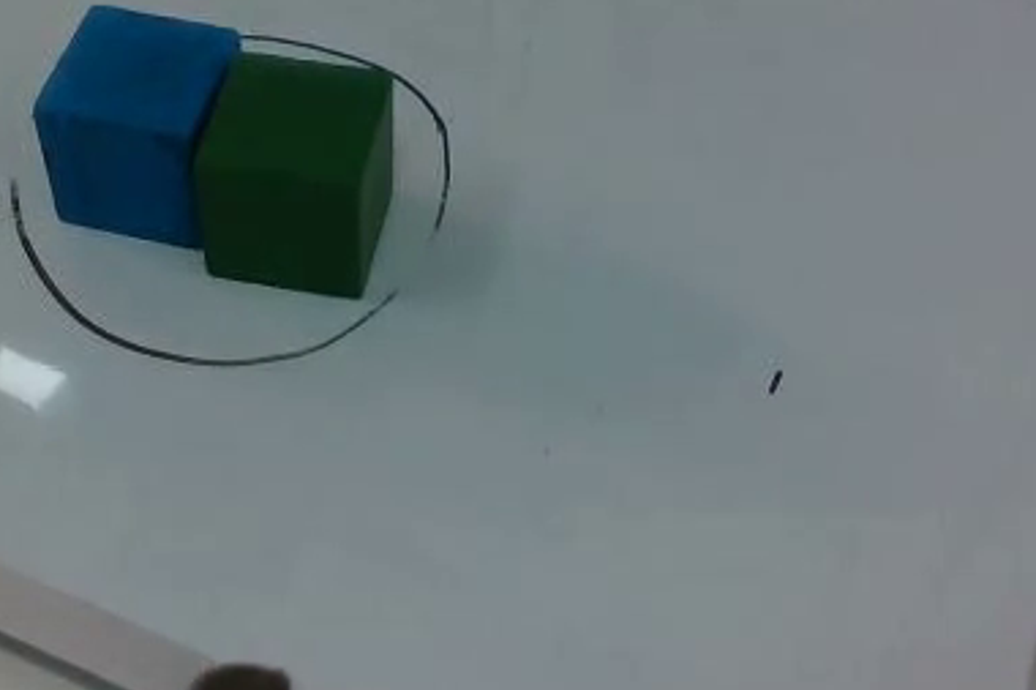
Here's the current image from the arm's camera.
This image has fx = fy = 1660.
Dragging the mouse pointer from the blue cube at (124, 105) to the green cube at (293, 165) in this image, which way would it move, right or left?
right

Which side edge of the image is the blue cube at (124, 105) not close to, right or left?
right

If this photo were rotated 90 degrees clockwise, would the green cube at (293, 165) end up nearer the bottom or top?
top

